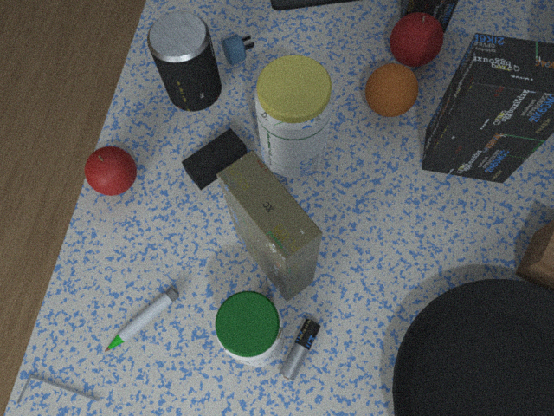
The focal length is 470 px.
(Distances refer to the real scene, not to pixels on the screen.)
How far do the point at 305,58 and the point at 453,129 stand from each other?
6.85 inches

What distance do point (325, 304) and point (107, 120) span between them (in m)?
0.379

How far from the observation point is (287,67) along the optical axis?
0.488 metres

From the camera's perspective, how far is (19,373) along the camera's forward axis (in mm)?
520

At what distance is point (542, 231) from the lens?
1.758ft

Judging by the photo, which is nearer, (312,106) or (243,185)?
(243,185)

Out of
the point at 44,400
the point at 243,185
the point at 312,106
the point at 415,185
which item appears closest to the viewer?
the point at 243,185

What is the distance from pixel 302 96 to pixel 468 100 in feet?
0.527

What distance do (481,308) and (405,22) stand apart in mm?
366

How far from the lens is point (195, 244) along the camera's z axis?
0.569m

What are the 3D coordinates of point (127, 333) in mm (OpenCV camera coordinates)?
(-165, 138, 519)

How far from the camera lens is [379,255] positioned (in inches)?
21.94

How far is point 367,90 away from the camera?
594 mm

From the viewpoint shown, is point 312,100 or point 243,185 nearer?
point 243,185

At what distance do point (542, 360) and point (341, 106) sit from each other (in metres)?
0.383

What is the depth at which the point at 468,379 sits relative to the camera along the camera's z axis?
501 millimetres

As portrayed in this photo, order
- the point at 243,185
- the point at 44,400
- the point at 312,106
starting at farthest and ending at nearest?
the point at 44,400, the point at 312,106, the point at 243,185

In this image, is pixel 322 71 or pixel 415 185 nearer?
pixel 322 71

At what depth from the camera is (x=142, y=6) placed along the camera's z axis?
153.8 cm

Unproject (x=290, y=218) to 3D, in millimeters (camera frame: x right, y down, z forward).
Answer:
(11, 9, 382)

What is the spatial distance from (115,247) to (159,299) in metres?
0.092

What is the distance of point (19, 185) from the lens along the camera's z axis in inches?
51.62

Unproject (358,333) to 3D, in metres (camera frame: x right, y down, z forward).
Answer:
(0.091, 0.140, 0.525)
